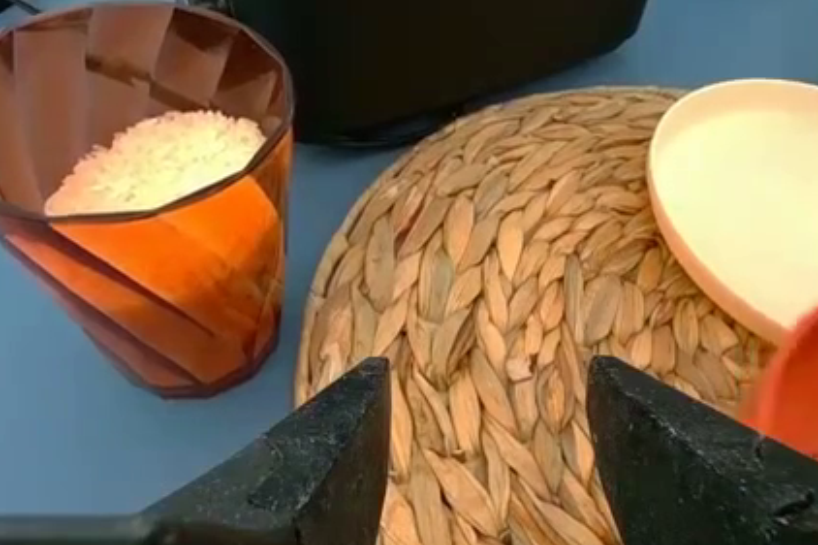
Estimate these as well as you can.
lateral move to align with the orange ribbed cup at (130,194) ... left by 10.7cm
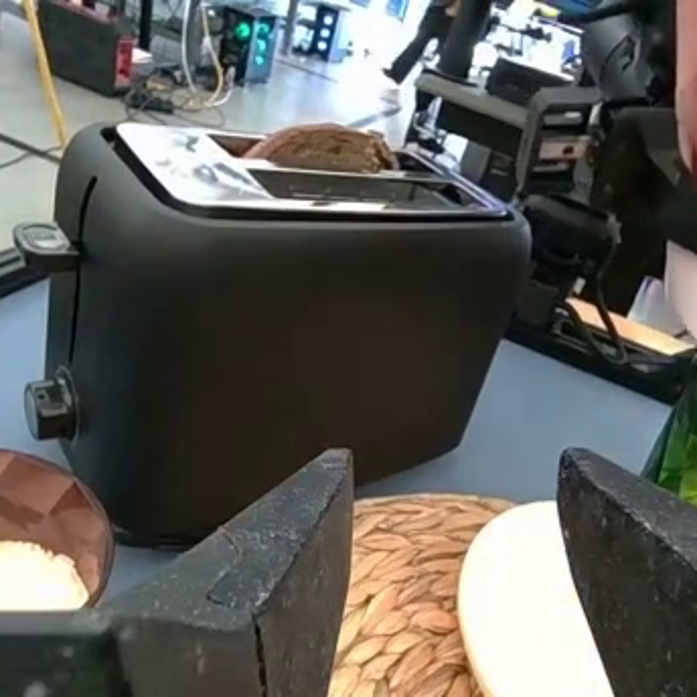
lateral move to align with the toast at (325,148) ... left by 5.2cm
